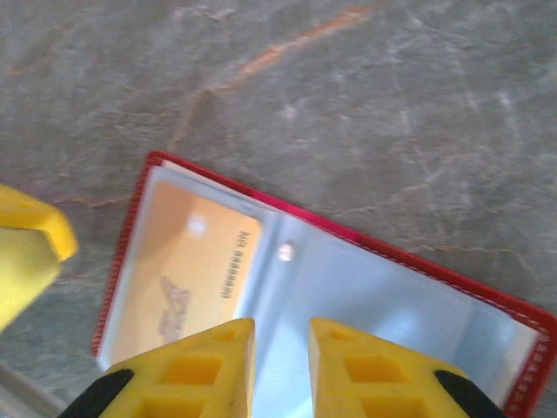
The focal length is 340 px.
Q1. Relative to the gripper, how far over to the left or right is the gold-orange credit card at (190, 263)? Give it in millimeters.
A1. Something like 35 millimeters left.

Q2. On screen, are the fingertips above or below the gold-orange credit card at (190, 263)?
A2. The fingertips appear below the gold-orange credit card at (190, 263) in the photo.

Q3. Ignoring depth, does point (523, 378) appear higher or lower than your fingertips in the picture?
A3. Point (523, 378) is lower in the picture.

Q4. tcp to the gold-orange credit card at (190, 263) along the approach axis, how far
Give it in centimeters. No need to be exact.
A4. 4 centimeters forward.

